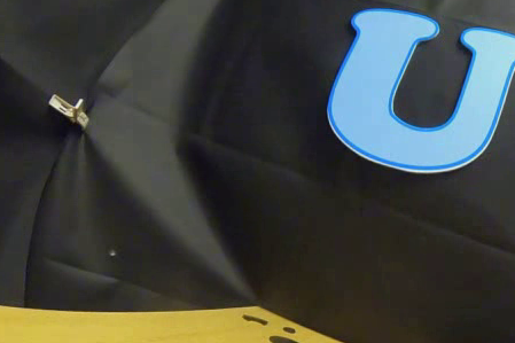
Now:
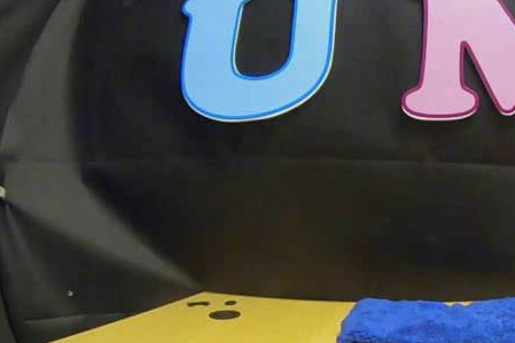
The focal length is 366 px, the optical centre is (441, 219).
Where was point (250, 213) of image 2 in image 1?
[350, 255]
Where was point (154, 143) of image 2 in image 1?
[273, 146]
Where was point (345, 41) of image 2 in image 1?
[508, 122]
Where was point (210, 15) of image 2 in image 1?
[380, 39]
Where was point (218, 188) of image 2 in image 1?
[326, 218]
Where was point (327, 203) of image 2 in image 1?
[435, 272]
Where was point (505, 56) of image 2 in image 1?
out of view
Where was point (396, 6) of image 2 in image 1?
out of view
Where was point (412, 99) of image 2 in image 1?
out of view
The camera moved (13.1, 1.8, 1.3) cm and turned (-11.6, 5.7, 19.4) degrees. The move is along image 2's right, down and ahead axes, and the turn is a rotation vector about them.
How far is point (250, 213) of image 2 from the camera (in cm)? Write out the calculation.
Same point in image 1: (350, 255)
Lens distortion: too large to triangulate
Estimated depth ≈ 57.2 cm
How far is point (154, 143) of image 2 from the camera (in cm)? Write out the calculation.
Same point in image 1: (273, 146)
Lens distortion: too large to triangulate
Estimated depth ≈ 52.5 cm
